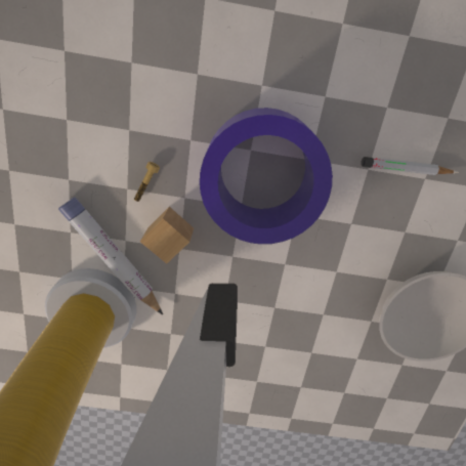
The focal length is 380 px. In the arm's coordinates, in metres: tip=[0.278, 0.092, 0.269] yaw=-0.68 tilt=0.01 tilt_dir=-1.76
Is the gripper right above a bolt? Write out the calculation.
Bolt: at (150, 173)
Spot straight below the gripper: (290, 148)
Error right in the image ≈ -0.124 m
Error up in the image ≈ -0.022 m
Image right, in the arm's axes = (cos(yaw), sin(yaw)) = (cos(-0.68), sin(-0.68)) = (0.778, -0.629)
Image up, in the arm's axes = (-sin(yaw), cos(yaw)) = (0.629, 0.778)
Move = error right × image right + error up × image up = -0.124 × (0.778, -0.629) + (-0.022) × (0.629, 0.778) = (-0.110, 0.061) m
Target = tip + move = (0.278, 0.092) + (-0.110, 0.061) = (0.168, 0.153) m
Length of the move = √((-0.110)² + 0.061²) = 0.126 m
Lined up (within 0.02 m)? 0.126 ≥ 0.02, so no
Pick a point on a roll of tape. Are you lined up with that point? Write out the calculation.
Roll of tape: at (281, 215)
Spot straight below the gripper: (290, 148)
Error right in the image ≈ -0.008 m
Error up in the image ≈ -0.054 m
Image right, in the arm's axes = (cos(yaw), sin(yaw)) = (cos(-0.68), sin(-0.68)) = (0.778, -0.629)
Image up, in the arm's axes = (-sin(yaw), cos(yaw)) = (0.629, 0.778)
Move = error right × image right + error up × image up = -0.008 × (0.778, -0.629) + (-0.054) × (0.629, 0.778) = (-0.040, -0.037) m
Target = tip + move = (0.278, 0.092) + (-0.040, -0.037) = (0.238, 0.055) m
Length of the move = √((-0.040)² + (-0.037)²) = 0.054 m
Lined up (within 0.02 m)? 0.054 ≥ 0.02, so no
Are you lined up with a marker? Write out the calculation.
Marker: at (109, 252)
Spot straight below the gripper: (290, 148)
Error right in the image ≈ -0.168 m
Error up in the image ≈ -0.096 m
Image right, in the arm's axes = (cos(yaw), sin(yaw)) = (cos(-0.68), sin(-0.68)) = (0.778, -0.629)
Image up, in the arm's axes = (-sin(yaw), cos(yaw)) = (0.629, 0.778)
Move = error right × image right + error up × image up = -0.168 × (0.778, -0.629) + (-0.096) × (0.629, 0.778) = (-0.191, 0.031) m
Target = tip + move = (0.278, 0.092) + (-0.191, 0.031) = (0.087, 0.123) m
Length of the move = √((-0.191)² + 0.031²) = 0.193 m
Lined up (within 0.02 m)? 0.193 ≥ 0.02, so no
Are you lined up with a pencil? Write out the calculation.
Pencil: at (405, 166)
Spot straight below the gripper: (290, 148)
Error right in the image ≈ 0.101 m
Error up in the image ≈ -0.014 m
Image right, in the arm's axes = (cos(yaw), sin(yaw)) = (cos(-0.68), sin(-0.68)) = (0.778, -0.629)
Image up, in the arm's axes = (-sin(yaw), cos(yaw)) = (0.629, 0.778)
Move = error right × image right + error up × image up = 0.101 × (0.778, -0.629) + (-0.014) × (0.629, 0.778) = (0.070, -0.074) m
Target = tip + move = (0.278, 0.092) + (0.070, -0.074) = (0.348, 0.018) m
Length of the move = √(0.070² + (-0.074)²) = 0.102 m
Lined up (within 0.02 m)? 0.102 ≥ 0.02, so no
